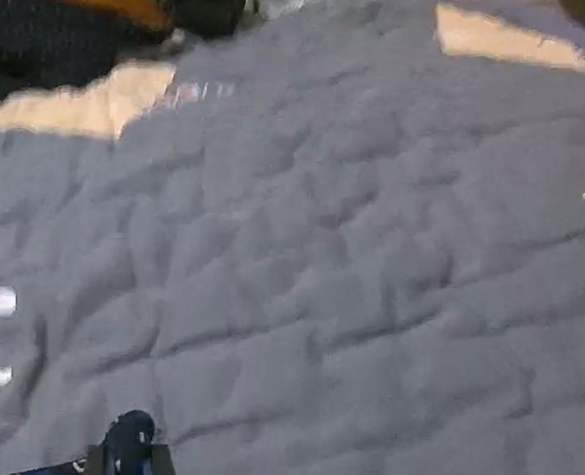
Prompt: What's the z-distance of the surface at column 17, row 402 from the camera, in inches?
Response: The depth is 10.4 inches.

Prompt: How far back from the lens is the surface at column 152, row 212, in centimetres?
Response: I'd say 40.1 centimetres.

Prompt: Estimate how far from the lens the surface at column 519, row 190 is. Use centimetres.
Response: 41.4 centimetres from the camera.

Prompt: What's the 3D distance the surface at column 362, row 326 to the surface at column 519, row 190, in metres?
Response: Straight line: 0.180 metres.

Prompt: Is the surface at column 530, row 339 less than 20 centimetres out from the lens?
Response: no

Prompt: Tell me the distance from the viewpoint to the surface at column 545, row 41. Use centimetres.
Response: It's about 78.9 centimetres away.

